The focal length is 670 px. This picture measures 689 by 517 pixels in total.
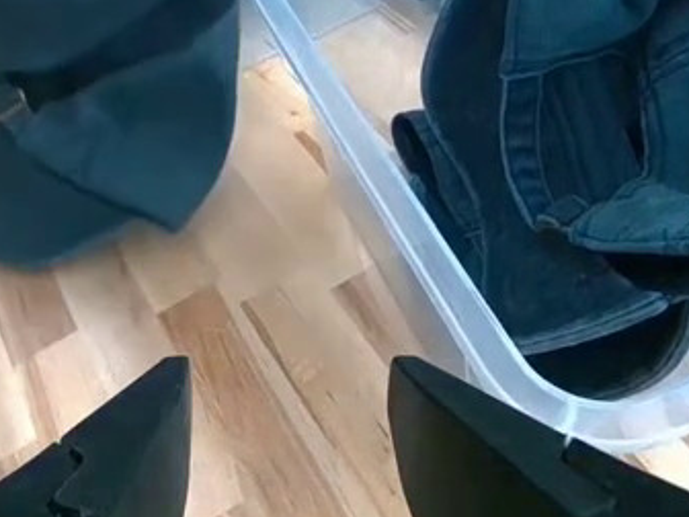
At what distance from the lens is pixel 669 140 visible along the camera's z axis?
0.868 ft

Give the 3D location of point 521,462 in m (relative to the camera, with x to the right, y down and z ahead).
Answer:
(0.018, 0.021, 0.072)

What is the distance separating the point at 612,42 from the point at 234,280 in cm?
22.1

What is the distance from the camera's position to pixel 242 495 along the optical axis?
12.55 inches

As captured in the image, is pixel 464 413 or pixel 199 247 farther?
pixel 199 247

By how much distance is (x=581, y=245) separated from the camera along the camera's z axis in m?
0.26

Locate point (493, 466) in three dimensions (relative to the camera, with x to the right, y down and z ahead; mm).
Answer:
(16, 23, 75)

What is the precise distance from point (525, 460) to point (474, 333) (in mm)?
124

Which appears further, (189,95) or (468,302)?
(189,95)

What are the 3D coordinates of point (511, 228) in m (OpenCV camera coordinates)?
(0.073, -0.013, 0.315)

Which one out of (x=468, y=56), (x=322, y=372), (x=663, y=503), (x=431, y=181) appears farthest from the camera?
(x=431, y=181)

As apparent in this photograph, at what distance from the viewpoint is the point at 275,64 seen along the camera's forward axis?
0.48 m

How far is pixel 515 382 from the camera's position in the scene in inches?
7.27

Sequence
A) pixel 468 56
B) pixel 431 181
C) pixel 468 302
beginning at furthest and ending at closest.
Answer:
pixel 431 181 → pixel 468 56 → pixel 468 302

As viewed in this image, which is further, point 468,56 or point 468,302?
point 468,56

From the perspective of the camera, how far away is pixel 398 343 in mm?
358

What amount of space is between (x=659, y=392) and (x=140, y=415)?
0.477ft

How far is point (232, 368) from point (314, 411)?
5.1 cm

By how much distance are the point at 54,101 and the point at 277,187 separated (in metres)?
0.14

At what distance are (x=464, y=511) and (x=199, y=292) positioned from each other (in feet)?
1.04

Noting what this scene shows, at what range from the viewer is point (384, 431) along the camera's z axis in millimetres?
332

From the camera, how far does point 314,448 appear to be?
12.98 inches

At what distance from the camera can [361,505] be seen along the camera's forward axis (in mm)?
315
